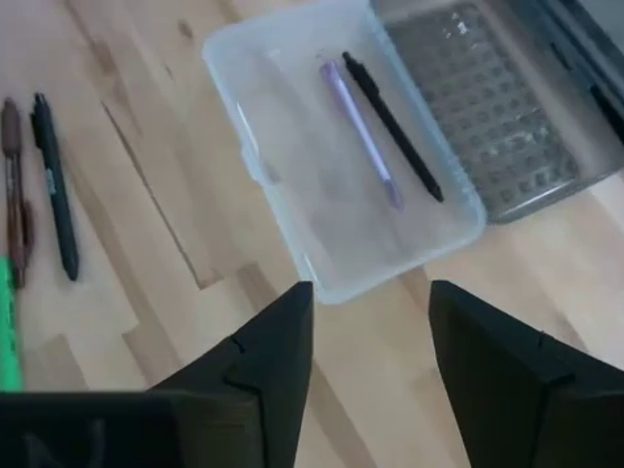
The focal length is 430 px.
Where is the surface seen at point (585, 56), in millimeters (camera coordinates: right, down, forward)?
(242, -158, 360)

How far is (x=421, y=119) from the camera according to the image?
34.4 centimetres

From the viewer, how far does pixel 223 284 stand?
0.302 metres

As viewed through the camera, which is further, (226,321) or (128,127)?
(128,127)

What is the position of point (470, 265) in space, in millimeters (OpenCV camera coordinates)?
(119, 24, 315)

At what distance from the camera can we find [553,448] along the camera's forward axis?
0.187 ft

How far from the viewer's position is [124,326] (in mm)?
292

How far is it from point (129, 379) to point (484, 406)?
262mm

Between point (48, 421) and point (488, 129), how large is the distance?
36.7 centimetres

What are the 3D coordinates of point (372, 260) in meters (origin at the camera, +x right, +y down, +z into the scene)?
(0.045, 0.019, 0.312)

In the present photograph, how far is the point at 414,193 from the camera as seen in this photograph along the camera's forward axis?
1.078 feet

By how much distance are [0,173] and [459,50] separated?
1.212 ft

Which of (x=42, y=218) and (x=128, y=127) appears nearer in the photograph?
(x=42, y=218)

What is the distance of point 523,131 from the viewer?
1.136 ft

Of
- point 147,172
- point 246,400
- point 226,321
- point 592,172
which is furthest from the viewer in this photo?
point 592,172

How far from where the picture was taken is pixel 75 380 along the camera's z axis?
28.1cm

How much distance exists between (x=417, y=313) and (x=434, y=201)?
8.8 cm

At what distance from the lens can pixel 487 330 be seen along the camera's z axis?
0.249 ft

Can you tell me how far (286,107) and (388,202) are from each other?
11.0 centimetres

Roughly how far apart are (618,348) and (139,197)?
1.215 feet

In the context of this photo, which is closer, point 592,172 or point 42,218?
point 42,218

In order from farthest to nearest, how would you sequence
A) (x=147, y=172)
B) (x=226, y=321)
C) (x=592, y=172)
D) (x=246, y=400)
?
(x=592, y=172)
(x=147, y=172)
(x=226, y=321)
(x=246, y=400)

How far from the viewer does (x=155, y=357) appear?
28.7cm
